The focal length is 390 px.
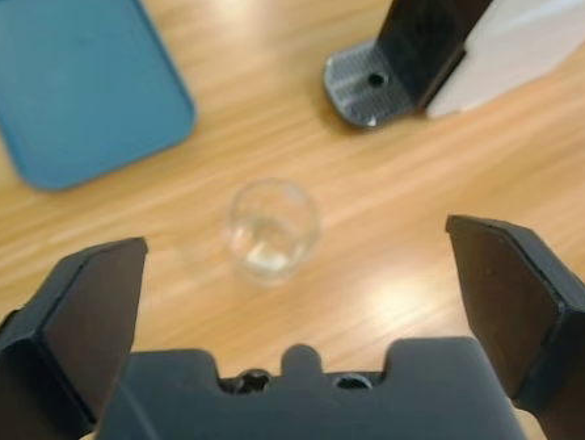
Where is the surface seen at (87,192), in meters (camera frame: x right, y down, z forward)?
(-0.187, -0.024, 0.362)

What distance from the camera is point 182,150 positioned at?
38.6cm

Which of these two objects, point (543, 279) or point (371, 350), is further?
point (371, 350)

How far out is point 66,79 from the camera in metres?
0.392

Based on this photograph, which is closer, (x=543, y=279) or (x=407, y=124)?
(x=543, y=279)

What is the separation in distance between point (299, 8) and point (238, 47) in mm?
86

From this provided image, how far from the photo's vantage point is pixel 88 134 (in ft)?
1.240

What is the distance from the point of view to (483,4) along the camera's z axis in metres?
0.293

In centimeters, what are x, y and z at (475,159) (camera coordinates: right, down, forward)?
(19.5, -6.4, 42.2)

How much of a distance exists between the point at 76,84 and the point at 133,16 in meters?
0.094

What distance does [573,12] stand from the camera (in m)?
0.342

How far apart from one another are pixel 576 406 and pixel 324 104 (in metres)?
0.383

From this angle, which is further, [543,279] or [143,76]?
[143,76]

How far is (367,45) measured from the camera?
0.417 meters

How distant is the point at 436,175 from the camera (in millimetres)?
411

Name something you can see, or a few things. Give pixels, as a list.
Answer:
- glass (269, 229)

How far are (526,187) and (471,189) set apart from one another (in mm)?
64

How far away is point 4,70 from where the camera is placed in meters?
0.388
